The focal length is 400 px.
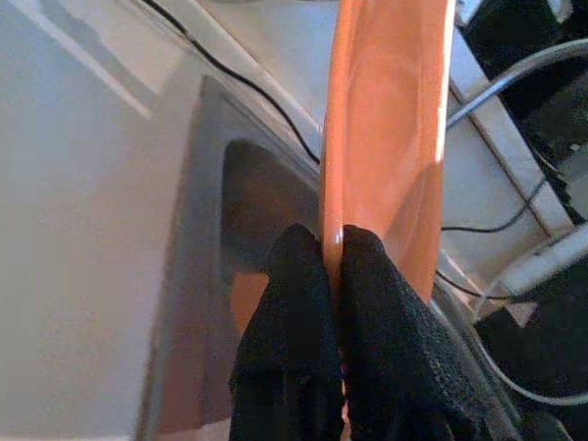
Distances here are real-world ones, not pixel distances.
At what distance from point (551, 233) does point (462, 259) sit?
0.15m

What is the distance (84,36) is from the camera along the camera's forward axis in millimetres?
261

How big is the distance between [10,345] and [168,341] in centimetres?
5.5

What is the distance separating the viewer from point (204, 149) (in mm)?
295

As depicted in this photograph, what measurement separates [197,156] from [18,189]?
0.14 meters

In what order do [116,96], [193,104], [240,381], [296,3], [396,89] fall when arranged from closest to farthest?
[240,381] < [396,89] < [116,96] < [193,104] < [296,3]

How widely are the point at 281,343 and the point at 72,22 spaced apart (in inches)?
11.25

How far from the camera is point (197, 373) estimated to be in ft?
0.51

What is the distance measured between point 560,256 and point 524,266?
1.97 inches

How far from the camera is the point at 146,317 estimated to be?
0.507ft

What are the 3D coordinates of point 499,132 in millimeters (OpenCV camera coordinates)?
(286, -123, 549)

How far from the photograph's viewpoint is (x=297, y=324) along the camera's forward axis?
6.5 cm

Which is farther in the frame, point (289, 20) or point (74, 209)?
point (289, 20)

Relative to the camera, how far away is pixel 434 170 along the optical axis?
0.719 feet

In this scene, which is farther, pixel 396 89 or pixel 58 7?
pixel 58 7

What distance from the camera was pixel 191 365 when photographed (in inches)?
6.13

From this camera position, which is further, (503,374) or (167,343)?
(503,374)

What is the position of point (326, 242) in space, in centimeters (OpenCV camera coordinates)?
(0.7, 0.5, 8.4)

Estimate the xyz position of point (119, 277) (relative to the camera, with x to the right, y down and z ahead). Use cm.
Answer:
(-6.9, 2.3, 15.7)

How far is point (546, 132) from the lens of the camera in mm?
598

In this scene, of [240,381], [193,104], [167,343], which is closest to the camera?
[240,381]

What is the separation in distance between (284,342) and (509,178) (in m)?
0.67

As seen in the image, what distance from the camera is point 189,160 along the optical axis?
26.7 centimetres
